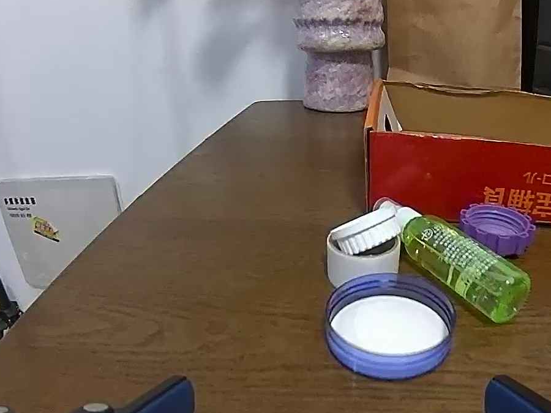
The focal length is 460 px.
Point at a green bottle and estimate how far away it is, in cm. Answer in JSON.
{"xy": [477, 274], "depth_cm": 24.1}
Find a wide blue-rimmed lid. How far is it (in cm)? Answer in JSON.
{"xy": [389, 323], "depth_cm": 23.1}
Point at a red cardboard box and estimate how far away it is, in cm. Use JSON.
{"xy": [443, 150], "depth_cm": 31.2}
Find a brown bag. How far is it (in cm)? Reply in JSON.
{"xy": [453, 0], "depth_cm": 57.2}
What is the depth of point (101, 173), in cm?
88.0
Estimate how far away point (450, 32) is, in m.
0.594
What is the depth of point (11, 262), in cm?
106.5
